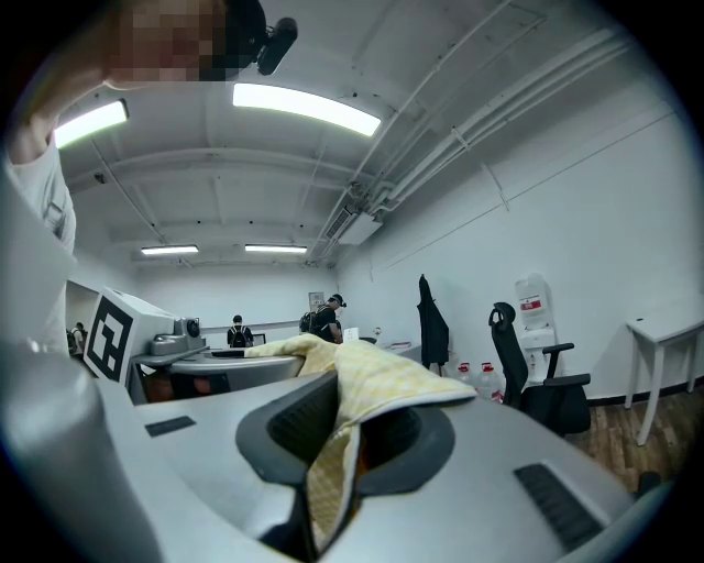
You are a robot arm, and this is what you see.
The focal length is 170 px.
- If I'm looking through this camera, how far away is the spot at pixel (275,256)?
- 3863 millimeters or so.
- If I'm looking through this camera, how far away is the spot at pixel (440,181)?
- 1868 millimeters or so.
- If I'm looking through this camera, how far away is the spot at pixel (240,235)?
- 2750 millimeters or so.
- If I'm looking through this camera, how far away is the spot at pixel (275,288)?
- 3936 millimeters or so.
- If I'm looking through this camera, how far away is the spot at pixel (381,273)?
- 3101 millimeters or so.
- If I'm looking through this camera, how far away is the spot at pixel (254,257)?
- 3565 millimeters or so.
